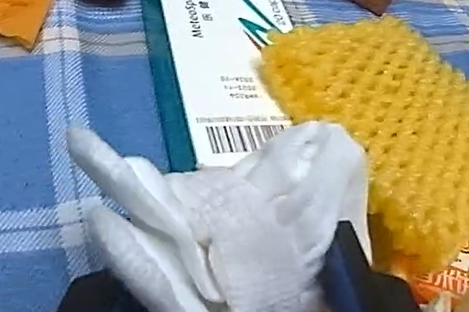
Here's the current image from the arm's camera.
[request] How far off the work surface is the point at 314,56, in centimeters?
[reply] 3.5cm.
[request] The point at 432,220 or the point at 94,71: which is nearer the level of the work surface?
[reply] The point at 94,71.
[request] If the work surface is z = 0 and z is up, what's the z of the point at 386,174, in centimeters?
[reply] 3.6cm.
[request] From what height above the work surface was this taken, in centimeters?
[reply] 12.8cm.
